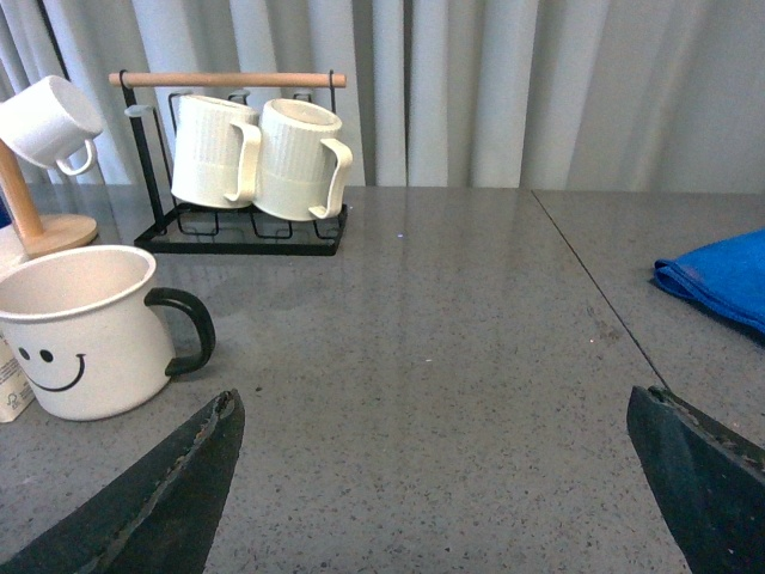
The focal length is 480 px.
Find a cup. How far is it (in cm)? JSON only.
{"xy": [84, 329], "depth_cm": 26.9}
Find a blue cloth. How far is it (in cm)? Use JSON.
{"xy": [724, 281], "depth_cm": 42.4}
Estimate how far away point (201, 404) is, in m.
0.322
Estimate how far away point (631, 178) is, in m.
0.774
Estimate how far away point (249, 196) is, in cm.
47.2
